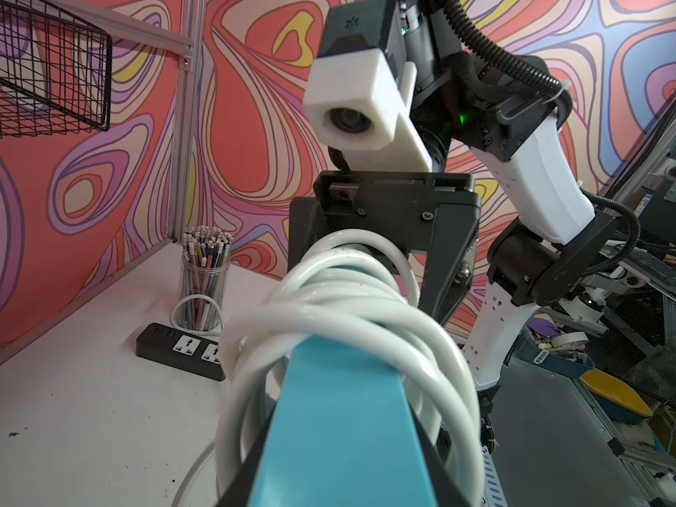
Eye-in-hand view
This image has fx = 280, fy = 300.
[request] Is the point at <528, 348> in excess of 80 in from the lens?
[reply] No.
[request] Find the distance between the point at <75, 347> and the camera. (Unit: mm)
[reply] It's 470 mm away.
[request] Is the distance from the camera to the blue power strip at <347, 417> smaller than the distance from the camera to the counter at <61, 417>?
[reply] Yes.
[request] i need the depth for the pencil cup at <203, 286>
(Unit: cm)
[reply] I'd estimate 52.8 cm.
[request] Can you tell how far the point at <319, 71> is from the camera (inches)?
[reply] It's about 4.4 in away.
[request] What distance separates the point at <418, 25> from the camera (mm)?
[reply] Somewhere near 175 mm.
